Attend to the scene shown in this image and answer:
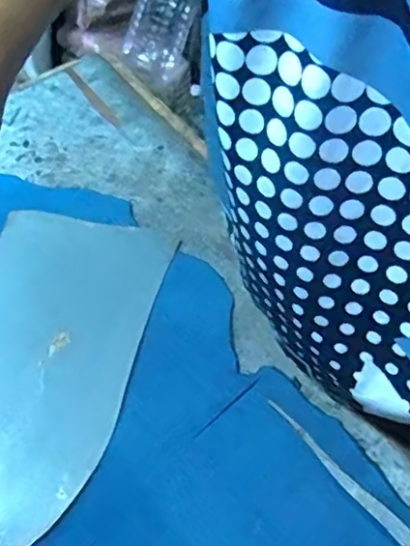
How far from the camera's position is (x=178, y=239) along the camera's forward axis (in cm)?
56.8

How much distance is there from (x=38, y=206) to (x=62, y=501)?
0.986 ft

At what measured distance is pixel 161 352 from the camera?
1.594 feet

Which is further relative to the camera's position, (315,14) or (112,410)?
(112,410)

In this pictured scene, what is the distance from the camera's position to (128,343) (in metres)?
0.492

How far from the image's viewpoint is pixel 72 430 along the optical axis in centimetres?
44.8

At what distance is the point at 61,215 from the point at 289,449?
1.015 ft

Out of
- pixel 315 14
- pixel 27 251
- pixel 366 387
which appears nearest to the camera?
pixel 315 14

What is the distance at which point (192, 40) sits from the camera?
1.980 meters

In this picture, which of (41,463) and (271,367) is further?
(271,367)

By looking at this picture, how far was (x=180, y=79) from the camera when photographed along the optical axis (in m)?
1.970

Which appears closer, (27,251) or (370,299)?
(370,299)

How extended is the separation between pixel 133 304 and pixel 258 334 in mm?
111

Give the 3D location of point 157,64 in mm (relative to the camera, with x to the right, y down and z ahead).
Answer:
(-159, -694, 1927)

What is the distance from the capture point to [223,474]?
0.435m

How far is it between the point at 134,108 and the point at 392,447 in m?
0.458

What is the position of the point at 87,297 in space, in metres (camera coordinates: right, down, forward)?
(-0.104, 0.021, 0.520)

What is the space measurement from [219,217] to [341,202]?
30.3 centimetres

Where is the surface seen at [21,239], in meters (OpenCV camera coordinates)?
(-0.173, -0.032, 0.552)

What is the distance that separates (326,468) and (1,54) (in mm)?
342

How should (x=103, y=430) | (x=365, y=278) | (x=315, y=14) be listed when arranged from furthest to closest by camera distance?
1. (x=103, y=430)
2. (x=365, y=278)
3. (x=315, y=14)

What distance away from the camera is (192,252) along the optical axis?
1.836 ft

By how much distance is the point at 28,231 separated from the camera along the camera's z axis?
22.05 inches
